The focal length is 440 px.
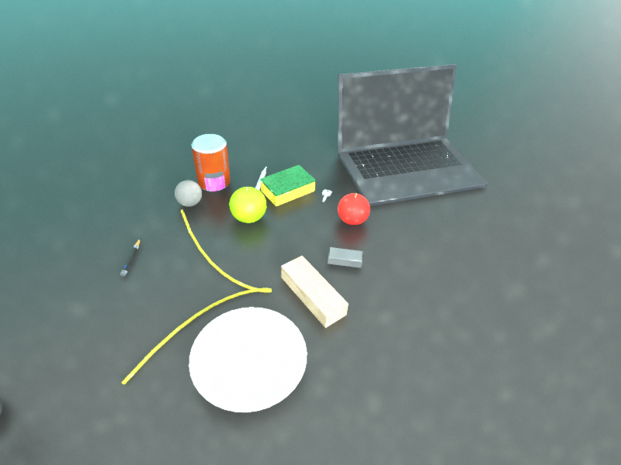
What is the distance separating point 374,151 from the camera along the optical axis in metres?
1.120

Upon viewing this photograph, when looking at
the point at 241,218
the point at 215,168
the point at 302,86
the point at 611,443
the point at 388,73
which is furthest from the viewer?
the point at 302,86

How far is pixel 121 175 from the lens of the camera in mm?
1025

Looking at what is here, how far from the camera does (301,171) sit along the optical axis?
39.68 inches

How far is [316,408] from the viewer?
0.644 meters

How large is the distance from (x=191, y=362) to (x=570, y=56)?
178.2cm

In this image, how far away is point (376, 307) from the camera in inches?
30.77

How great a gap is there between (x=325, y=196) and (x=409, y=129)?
32.2 cm

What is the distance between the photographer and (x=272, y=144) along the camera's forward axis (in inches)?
45.13

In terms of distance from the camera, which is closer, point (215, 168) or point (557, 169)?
point (215, 168)

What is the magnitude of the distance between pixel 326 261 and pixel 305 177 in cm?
23.3

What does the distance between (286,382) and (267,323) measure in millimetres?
107

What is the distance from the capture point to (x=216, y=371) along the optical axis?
67.4 cm

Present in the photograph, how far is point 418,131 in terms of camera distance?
1147mm

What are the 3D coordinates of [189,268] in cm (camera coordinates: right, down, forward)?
(-22.8, 6.8, 82.8)

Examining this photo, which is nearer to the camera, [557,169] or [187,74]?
[557,169]

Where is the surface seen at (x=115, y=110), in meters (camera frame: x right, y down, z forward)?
(-0.552, -0.346, 1.238)
